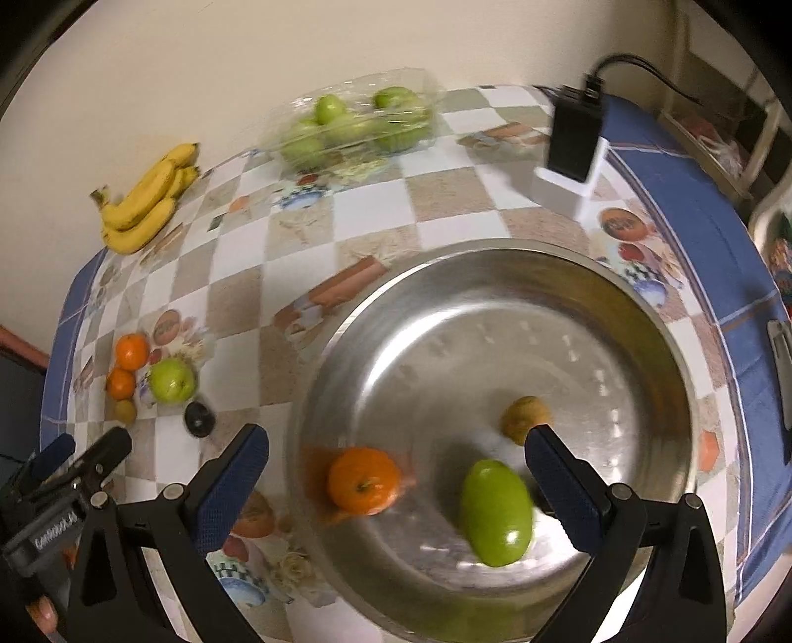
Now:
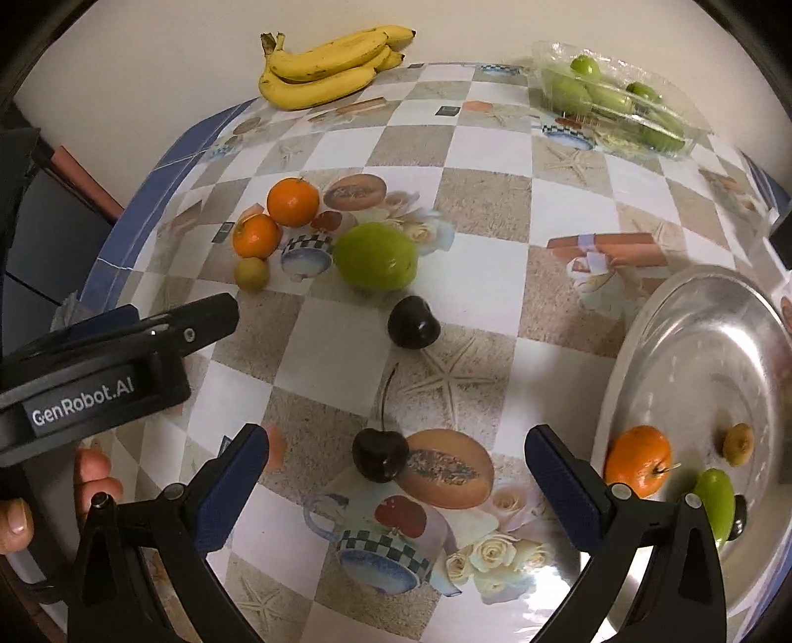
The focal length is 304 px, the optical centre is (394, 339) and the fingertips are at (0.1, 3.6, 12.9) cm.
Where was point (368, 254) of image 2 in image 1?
[158, 385]
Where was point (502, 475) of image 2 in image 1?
[276, 508]
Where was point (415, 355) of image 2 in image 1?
[209, 440]
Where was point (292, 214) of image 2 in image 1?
[132, 363]
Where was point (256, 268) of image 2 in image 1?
[126, 407]
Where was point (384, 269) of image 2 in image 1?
[167, 392]
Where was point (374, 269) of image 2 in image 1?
[162, 394]
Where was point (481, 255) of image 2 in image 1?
[232, 352]
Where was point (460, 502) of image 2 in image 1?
[260, 532]
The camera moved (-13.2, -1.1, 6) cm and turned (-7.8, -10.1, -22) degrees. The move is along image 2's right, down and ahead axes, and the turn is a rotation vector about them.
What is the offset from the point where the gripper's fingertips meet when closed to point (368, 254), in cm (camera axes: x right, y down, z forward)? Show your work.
Match in image 1: (158, 385)
Lens distortion: too large to triangulate
Depth ≈ 15.5 cm
Right of the camera ≈ -1.4 cm
Down from the camera ≈ -4.5 cm
From the fingertips = (right, down, depth) - fingertips = (-1.4, -4.5, 15.5) - (0.1, 3.6, 12.9) = (-1.5, -8.1, 2.6) cm
Between the fingers? no
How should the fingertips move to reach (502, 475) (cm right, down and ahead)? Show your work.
Match in image 1: (276, 508)
Lens distortion: too large to triangulate
Depth ≈ 13.3 cm
Right of the camera ≈ 5.3 cm
Down from the camera ≈ 6.7 cm
From the fingertips = (right, down, depth) - fingertips = (5.3, 6.7, 13.3) - (0.1, 3.6, 12.9) = (5.2, 3.1, 0.4) cm
Between the fingers? no
